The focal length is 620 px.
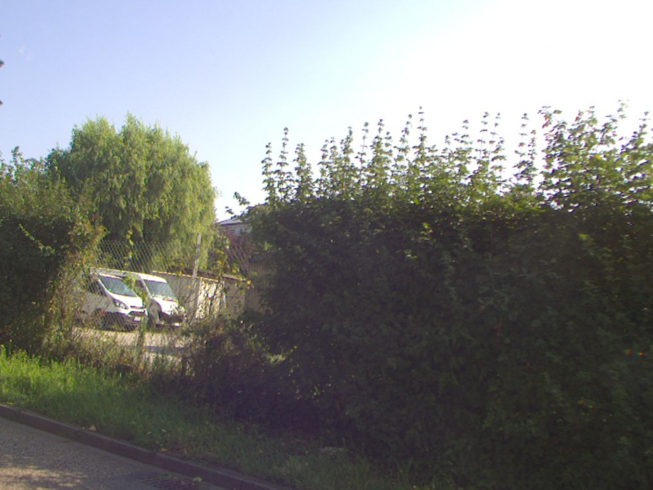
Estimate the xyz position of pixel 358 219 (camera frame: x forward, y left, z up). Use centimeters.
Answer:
(613, -30, 23)

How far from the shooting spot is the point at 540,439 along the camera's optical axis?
17.5ft

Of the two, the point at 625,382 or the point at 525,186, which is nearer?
the point at 625,382

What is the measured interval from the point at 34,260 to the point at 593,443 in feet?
26.3

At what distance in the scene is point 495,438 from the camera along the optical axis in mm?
5621

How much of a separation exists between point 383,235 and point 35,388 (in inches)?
176

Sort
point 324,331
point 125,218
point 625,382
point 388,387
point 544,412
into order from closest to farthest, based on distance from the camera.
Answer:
point 625,382 → point 544,412 → point 388,387 → point 324,331 → point 125,218

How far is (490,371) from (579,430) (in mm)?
835

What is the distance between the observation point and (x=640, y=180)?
5.38m

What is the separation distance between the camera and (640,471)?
4929 mm

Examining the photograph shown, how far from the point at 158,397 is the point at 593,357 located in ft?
15.7

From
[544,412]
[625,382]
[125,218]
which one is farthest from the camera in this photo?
[125,218]

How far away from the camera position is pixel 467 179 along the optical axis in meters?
6.11

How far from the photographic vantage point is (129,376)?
8.19 metres

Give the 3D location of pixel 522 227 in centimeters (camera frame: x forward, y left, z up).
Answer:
(565, -169, 14)

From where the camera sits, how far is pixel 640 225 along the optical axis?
5346 millimetres

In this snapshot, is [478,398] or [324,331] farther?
[324,331]

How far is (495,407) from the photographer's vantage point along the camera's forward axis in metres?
5.53

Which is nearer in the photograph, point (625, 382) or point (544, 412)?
point (625, 382)

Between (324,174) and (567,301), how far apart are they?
10.0 ft

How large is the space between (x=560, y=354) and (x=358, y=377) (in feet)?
6.58

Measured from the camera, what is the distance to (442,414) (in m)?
5.89

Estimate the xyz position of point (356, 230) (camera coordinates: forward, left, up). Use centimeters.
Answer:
(637, -30, 13)
